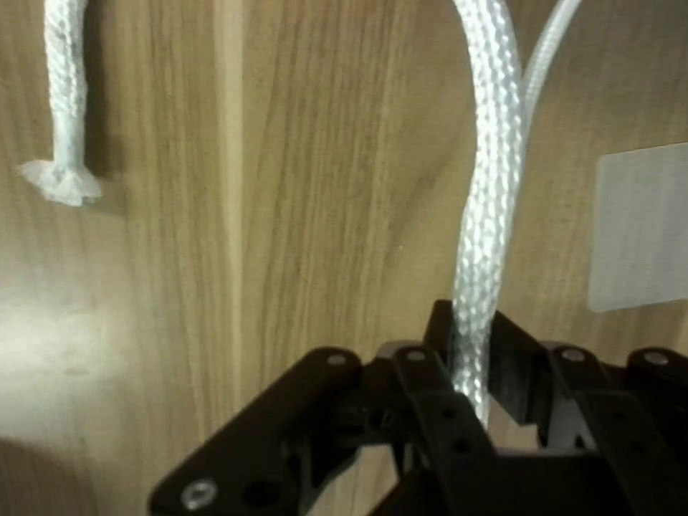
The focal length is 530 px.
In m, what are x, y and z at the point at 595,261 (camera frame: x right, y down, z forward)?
(0.142, 0.002, 0.291)

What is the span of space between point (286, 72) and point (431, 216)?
0.328 feet

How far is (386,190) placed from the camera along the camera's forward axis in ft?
0.86

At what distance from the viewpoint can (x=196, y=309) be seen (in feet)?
0.93

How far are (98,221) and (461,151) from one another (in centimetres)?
18.0

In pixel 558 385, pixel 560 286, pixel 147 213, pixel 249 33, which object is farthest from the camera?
pixel 560 286

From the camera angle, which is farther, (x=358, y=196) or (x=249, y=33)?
(x=358, y=196)

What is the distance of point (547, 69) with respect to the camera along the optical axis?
0.24 metres

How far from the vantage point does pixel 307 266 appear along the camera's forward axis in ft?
0.91

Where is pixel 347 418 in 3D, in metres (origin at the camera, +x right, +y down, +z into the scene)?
(0.001, 0.034, 0.111)

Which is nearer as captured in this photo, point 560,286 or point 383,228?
point 383,228

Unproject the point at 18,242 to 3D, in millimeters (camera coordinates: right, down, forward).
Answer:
(-157, -7, 262)

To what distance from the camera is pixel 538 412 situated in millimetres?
110

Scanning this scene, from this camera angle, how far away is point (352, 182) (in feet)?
0.85

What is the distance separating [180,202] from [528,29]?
182mm

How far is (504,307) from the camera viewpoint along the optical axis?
29.9cm

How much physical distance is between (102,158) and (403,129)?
0.14 m

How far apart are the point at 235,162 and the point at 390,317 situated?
11.9 centimetres

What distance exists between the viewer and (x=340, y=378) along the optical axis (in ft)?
0.38

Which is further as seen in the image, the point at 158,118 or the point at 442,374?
the point at 158,118

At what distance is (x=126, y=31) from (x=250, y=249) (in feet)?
0.36

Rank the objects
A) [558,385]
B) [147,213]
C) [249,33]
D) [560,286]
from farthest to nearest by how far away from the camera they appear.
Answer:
[560,286] > [147,213] > [249,33] > [558,385]

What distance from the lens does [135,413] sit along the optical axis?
1.011 ft
